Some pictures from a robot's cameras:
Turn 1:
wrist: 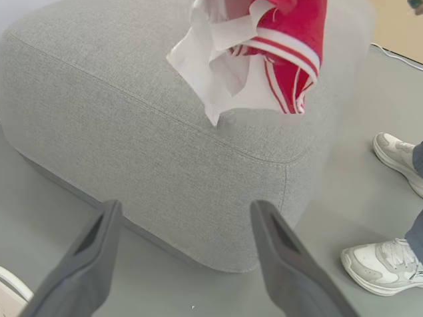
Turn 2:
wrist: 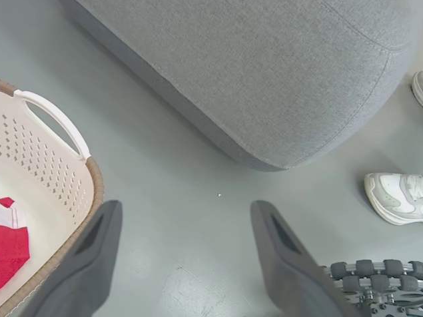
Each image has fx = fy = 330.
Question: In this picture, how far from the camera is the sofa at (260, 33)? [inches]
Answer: Around 15.2 inches

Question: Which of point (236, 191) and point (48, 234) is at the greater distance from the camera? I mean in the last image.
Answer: Point (236, 191)

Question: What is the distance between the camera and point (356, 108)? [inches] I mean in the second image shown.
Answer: Around 16.1 inches

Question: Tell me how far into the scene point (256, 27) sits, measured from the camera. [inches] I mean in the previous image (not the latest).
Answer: Around 8.9 inches

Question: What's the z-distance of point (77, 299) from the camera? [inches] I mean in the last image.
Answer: Around 2.8 inches

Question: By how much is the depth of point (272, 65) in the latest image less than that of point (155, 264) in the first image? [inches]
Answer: 9.3 inches

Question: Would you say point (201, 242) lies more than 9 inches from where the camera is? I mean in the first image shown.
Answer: Yes

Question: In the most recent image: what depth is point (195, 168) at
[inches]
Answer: Around 23.5 inches

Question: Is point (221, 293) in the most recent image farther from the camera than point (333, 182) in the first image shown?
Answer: No

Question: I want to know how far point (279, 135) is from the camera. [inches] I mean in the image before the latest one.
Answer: Around 17.1 inches

